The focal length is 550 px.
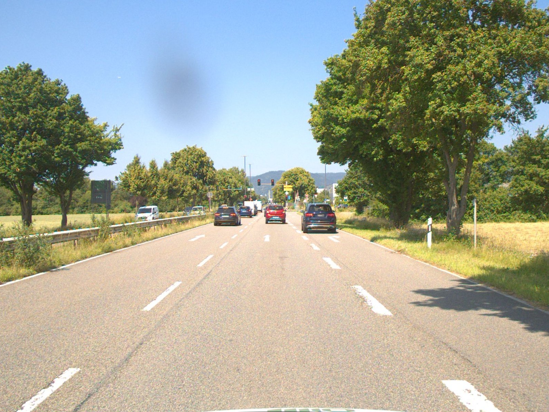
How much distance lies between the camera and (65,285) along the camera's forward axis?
10.7 meters

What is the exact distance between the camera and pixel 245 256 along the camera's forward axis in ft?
54.7

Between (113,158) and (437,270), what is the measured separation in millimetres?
45757

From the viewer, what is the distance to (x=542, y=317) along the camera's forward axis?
759 cm

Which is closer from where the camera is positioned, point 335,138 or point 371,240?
point 371,240

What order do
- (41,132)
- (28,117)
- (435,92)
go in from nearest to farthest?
(435,92) < (28,117) < (41,132)

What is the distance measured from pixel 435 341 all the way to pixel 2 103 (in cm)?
4423

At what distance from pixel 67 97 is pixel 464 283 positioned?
44.7m

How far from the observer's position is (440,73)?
56.3 feet

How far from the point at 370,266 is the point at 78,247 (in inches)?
330

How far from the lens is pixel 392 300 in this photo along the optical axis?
897 cm

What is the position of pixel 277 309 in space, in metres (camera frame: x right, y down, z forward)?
(0.05, 1.47, 8.27)

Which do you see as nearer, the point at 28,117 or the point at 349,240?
the point at 349,240

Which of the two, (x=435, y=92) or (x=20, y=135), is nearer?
(x=435, y=92)

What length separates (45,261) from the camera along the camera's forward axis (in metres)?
13.4

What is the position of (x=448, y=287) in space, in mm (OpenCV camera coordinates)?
(3347, 1491, 10606)

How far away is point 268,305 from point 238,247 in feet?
38.3

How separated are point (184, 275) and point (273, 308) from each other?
14.3ft

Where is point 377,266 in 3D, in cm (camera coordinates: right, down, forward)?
(265, 148, 1424)

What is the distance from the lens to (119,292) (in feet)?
32.3

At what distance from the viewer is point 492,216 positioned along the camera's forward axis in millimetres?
66710

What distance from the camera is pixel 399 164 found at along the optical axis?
107 feet

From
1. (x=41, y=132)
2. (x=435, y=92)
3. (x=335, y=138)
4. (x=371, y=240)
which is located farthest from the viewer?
(x=41, y=132)
